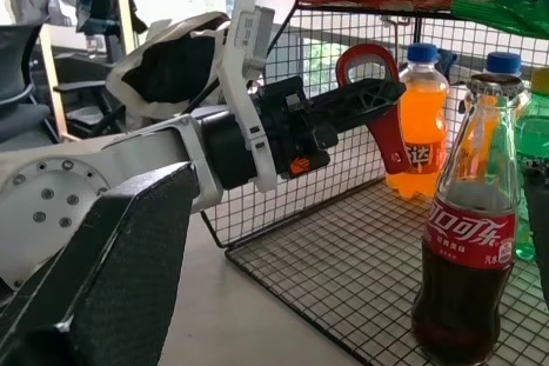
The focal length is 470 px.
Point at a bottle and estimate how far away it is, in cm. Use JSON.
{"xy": [471, 227], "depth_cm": 25.3}
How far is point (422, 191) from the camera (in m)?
0.463
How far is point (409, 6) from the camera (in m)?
0.293
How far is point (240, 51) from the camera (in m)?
0.275
